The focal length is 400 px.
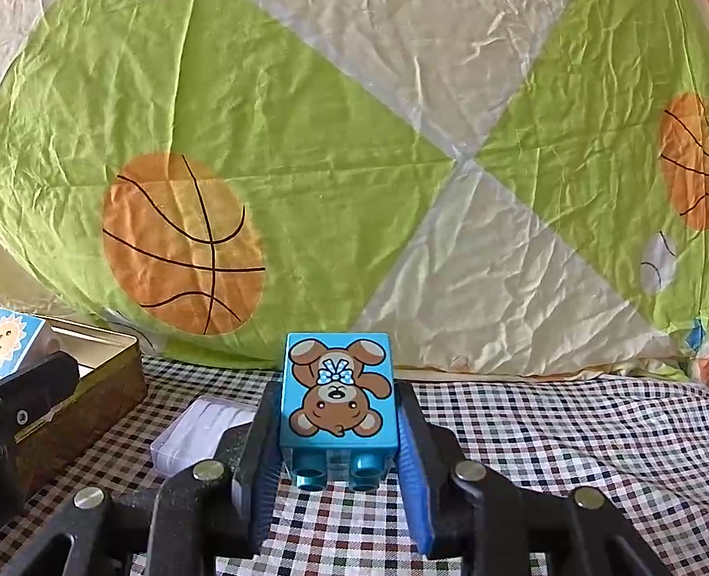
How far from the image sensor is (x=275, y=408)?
0.10 metres

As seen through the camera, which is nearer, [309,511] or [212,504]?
[212,504]

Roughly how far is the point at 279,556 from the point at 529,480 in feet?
0.57

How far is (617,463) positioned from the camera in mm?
246

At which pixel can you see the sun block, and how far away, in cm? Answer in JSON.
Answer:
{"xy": [4, 340], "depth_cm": 11.2}

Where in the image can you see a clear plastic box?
[200,425]

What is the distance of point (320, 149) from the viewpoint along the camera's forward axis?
1.000 feet

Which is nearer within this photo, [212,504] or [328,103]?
[212,504]

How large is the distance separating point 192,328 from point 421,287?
0.20 metres

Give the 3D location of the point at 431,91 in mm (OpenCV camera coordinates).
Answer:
(64, -161, 299)

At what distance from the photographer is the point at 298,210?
0.32 m

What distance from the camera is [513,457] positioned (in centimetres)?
26.5

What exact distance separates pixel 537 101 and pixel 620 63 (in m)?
0.13

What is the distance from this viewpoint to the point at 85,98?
0.889 feet

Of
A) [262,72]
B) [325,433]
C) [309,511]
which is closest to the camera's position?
[325,433]

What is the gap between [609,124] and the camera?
12.24 inches

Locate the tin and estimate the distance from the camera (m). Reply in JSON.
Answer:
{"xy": [102, 383], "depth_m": 0.252}

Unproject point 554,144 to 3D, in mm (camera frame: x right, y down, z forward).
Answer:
(181, -128, 314)

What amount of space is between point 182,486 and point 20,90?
0.42 metres

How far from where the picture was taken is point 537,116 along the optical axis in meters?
0.31
